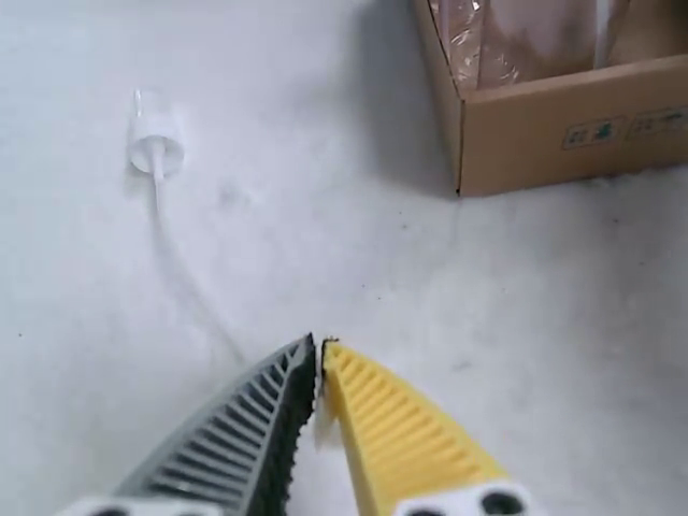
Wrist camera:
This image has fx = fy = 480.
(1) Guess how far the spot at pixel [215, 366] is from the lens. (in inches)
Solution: Around 8.3 in.
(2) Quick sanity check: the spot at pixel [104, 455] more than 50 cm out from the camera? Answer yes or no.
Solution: No
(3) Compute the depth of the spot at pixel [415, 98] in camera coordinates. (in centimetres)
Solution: Estimated at 26.0 cm.
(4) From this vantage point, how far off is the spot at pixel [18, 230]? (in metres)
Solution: 0.256 m.
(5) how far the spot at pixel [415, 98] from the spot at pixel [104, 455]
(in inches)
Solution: It comes to 8.8 in.
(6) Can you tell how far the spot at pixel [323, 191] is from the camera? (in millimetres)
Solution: Roughly 243 mm.
